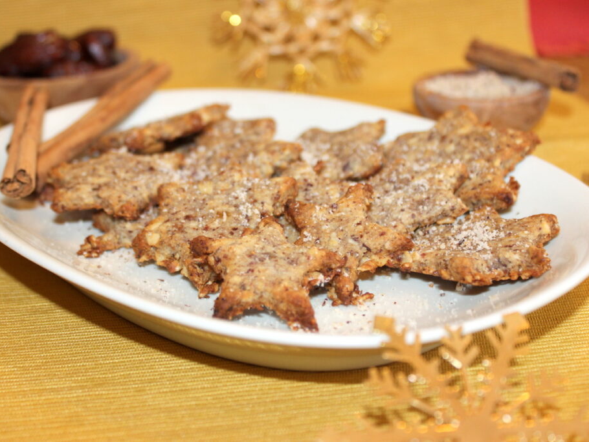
Q1. How far off is the small wooden bowl with white powder at pixel x=484, y=97 from whoever took this picture, in cm? Format: JSON
A1. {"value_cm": 46.6}

Q2. is the golden brown cookie at pixel x=482, y=248 behind the wooden bowl at pixel x=55, y=86 depth-wise
Format: JSON
A2. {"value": false}

Q3. distance the small wooden bowl with white powder at pixel x=484, y=97 and the cinnamon stick at pixel x=100, y=118
I need it in cm. Format: JSON
A3. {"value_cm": 17.4}

Q4. Work out whether the cinnamon stick at pixel x=100, y=118 or the spot at x=22, y=333 is the more distant one. Format: JSON
A4. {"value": "cinnamon stick at pixel x=100, y=118"}

Q5. Do you think the spot at x=50, y=347 or the spot at x=331, y=66 is closer to the camera? Format: JSON
A5. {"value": "spot at x=50, y=347"}

Q6. Now find how far the spot at x=22, y=333 is from the wooden bowl at pixel x=55, y=86. I need it in cm. Format: JSON
A6. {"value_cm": 15.7}

Q7. From the camera, how far is the spot at x=199, y=251, in cm? Format: JSON
A7. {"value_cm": 34.4}

Q8. So how far is the spot at x=50, y=347 from the golden brown cookie at pixel x=482, y=248, in cm? Format: JSON
A8. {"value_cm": 15.0}

